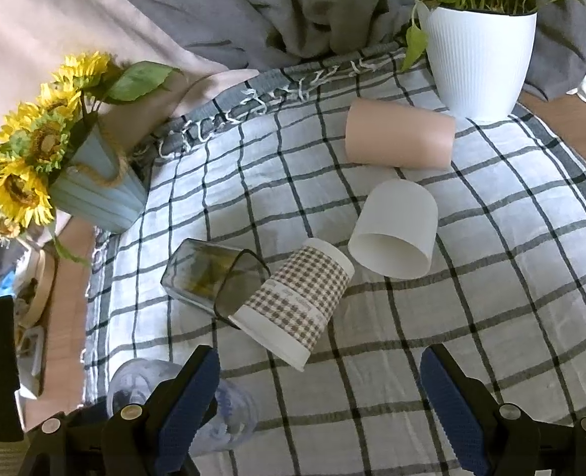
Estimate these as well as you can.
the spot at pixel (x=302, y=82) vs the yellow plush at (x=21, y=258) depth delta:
no yellow plush visible
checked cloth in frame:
true
